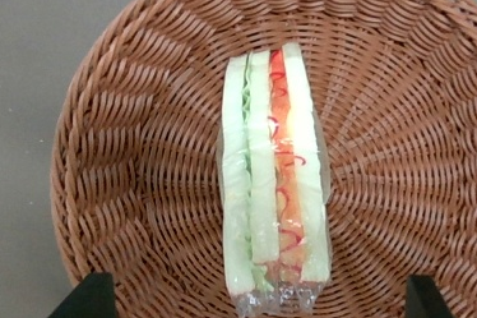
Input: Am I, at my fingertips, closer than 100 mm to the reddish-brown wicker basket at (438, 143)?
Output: no
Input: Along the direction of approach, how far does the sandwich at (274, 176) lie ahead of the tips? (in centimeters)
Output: 7.8
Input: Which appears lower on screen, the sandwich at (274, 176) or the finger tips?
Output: the finger tips
